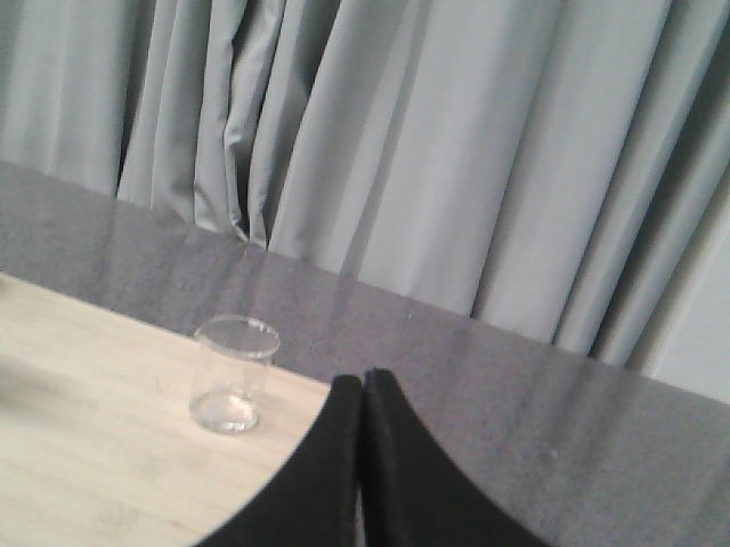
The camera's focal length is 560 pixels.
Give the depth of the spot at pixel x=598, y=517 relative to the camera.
42.3 cm
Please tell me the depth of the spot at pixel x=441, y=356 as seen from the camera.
61.3 cm
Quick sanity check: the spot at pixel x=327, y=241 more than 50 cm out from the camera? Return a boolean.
true
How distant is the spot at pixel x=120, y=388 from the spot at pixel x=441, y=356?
34.4 cm
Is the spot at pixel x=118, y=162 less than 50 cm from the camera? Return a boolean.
false
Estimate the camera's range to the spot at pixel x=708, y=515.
46.8 cm
